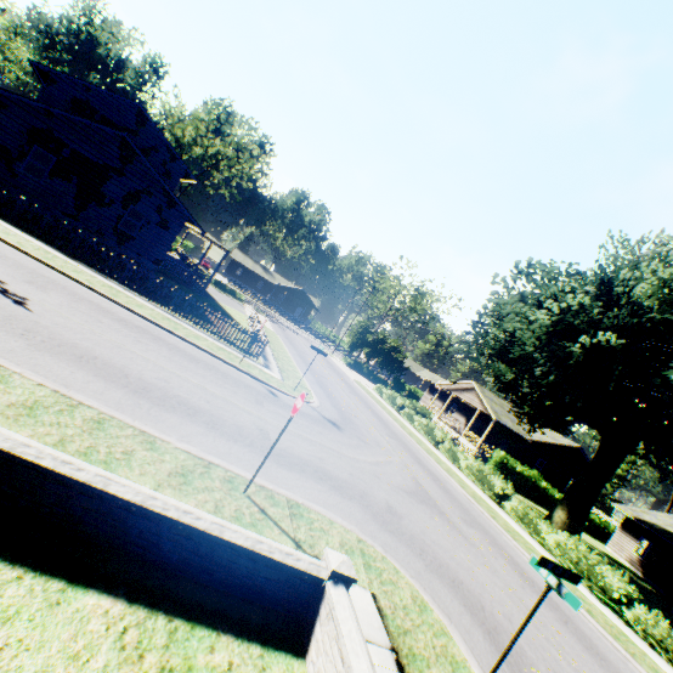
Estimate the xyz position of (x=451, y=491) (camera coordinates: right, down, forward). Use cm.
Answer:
(563, 764, 1942)

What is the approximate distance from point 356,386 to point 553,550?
21141mm

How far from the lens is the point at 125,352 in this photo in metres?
10.9

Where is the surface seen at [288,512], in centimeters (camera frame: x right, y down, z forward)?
(-100, 360, 800)

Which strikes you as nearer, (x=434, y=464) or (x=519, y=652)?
(x=519, y=652)

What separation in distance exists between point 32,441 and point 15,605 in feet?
5.30

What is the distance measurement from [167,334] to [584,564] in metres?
20.4

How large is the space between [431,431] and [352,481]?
65.4ft

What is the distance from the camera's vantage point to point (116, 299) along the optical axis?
15140mm

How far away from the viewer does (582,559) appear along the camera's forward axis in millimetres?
17652

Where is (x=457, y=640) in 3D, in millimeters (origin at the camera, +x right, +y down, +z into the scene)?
(2235, 5657, 7359)

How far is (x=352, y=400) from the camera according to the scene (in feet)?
91.9

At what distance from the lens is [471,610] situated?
9022 millimetres

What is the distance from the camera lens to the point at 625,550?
110 feet

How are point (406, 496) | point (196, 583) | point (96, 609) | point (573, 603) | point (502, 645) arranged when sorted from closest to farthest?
point (96, 609), point (196, 583), point (573, 603), point (502, 645), point (406, 496)

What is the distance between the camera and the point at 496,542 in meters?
15.7

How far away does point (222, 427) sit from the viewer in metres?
10.2

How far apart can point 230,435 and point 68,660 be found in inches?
258

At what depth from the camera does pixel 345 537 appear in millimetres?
8445

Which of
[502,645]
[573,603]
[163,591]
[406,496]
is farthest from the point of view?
[406,496]

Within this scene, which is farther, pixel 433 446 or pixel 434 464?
pixel 433 446

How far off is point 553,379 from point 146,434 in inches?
879

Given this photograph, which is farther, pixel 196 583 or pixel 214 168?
pixel 214 168
